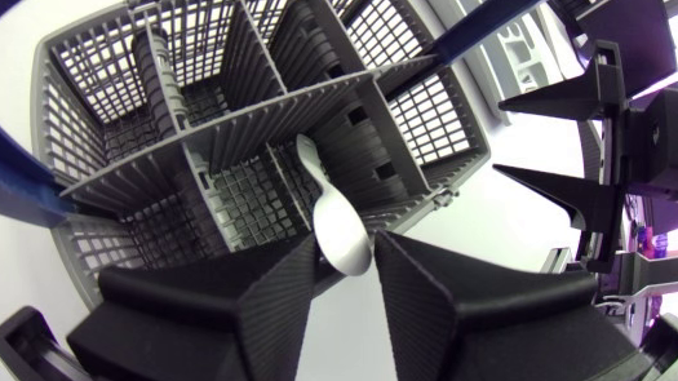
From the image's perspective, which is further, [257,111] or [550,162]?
[550,162]

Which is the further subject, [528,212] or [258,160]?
[528,212]

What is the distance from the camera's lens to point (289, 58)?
7.13 inches

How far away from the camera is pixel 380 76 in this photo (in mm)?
151

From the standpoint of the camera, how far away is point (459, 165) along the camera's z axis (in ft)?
0.567

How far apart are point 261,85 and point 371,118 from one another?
63 mm

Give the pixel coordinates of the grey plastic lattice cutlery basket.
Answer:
[101, 93]

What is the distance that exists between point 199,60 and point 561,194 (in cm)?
25.2

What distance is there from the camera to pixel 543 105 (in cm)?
15.8

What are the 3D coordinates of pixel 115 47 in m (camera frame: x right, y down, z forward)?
(-0.194, -0.116, 0.174)

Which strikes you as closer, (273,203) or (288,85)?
(288,85)

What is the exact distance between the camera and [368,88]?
0.494 feet

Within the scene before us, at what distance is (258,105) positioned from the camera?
4.23 inches

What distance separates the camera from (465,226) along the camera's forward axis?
316 millimetres

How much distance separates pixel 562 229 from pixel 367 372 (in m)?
0.472

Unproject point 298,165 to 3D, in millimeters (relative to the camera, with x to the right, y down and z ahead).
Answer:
(-31, -19, 228)

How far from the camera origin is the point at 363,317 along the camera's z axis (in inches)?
9.55

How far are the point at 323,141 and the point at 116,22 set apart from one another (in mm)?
148
